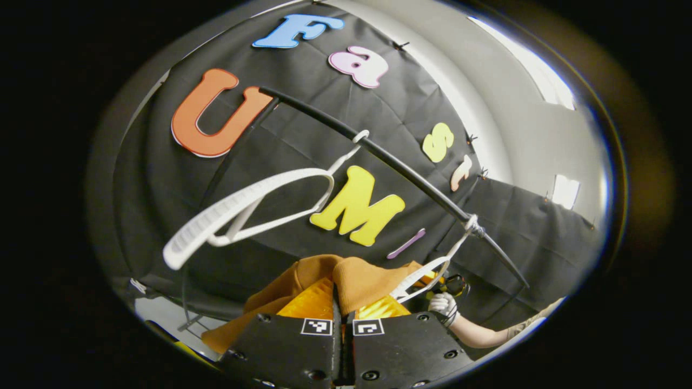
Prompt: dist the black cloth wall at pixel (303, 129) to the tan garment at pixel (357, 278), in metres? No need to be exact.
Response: Straight-line distance, the black cloth wall at pixel (303, 129) to the tan garment at pixel (357, 278): 0.47 metres.

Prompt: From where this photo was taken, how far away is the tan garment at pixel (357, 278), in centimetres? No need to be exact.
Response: Measured from the camera, the tan garment at pixel (357, 278) is 11 centimetres away.

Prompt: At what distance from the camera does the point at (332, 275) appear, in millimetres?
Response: The distance from the camera to the point at (332, 275) is 122 millimetres.

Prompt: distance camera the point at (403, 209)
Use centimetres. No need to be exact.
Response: The point at (403, 209) appears at a camera distance of 75 centimetres.

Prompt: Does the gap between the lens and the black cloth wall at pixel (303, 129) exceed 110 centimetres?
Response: No

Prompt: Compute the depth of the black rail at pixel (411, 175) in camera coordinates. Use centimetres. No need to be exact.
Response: The black rail at pixel (411, 175) is at a depth of 23 centimetres.

